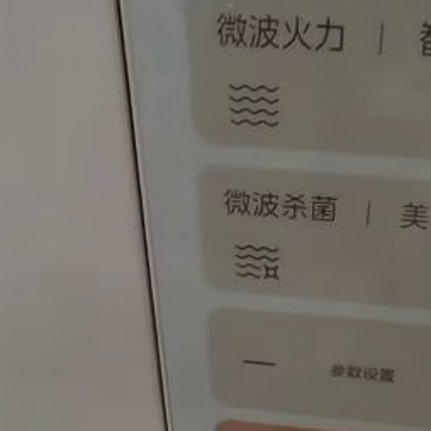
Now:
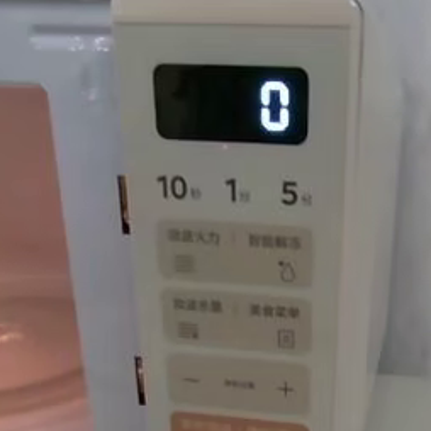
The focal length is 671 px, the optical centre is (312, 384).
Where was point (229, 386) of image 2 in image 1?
[341, 375]
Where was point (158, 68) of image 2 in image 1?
out of view
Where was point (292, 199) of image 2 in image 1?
out of view
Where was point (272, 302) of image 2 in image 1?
out of view
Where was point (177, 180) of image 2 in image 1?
out of view
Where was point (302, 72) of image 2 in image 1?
out of view
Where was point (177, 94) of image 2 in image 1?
out of view
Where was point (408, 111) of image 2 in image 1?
out of view
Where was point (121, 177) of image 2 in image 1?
out of view
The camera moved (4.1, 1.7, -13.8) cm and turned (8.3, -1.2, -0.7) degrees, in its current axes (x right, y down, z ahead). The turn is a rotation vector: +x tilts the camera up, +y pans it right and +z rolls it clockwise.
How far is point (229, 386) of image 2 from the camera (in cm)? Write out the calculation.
Same point in image 1: (341, 375)
Lens distortion: small
With the camera's turn undone = (341, 375) rotated by (-8.3, 1.2, 0.7) degrees = (355, 473)
Shift in x = 355 - 229 = 126 px
Pixels from centre = 355 - 312 = 43 px
Depth = (focal length * move right - pixels from centre * move ahead) / shift = (671 * 4.1 - 43 * (-13.8)) / 126 = (2751.1 - (-593.4)) / 126 = 3344.5 / 126 = 26.5 cm
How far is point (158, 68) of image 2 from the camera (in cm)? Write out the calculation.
Same point in image 1: out of view, so can't triangulate
Depth: about 21.8 cm
